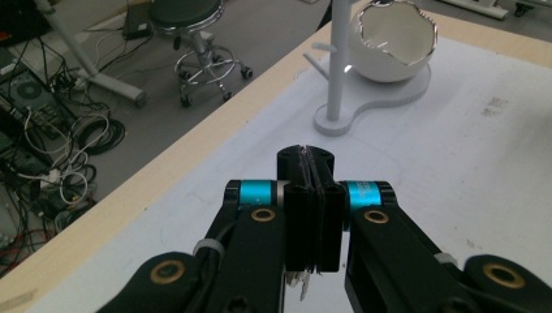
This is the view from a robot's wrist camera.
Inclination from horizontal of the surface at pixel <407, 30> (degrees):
62 degrees
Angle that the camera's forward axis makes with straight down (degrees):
37 degrees
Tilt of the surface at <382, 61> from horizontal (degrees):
82 degrees
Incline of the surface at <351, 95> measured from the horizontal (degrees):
1 degree
